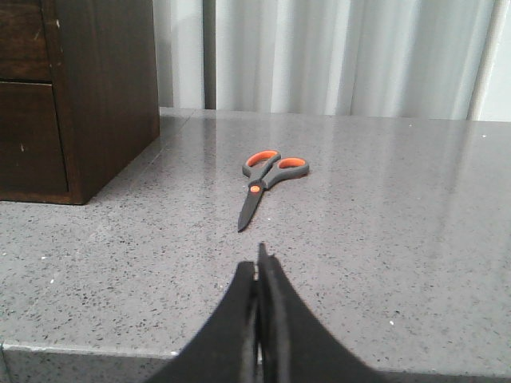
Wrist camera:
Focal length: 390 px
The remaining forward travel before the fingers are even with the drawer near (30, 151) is 0.237 meters.
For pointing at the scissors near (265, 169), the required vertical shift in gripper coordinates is down.
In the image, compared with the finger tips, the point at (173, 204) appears higher.
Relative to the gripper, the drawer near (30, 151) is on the left.
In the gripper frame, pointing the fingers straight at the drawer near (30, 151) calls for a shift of 0.201 meters to the left and 0.026 meters down.
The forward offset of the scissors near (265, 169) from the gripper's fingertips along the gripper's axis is 0.336 meters.
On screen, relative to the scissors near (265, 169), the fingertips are lower.
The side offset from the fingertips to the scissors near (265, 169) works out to 0.009 meters to the right.
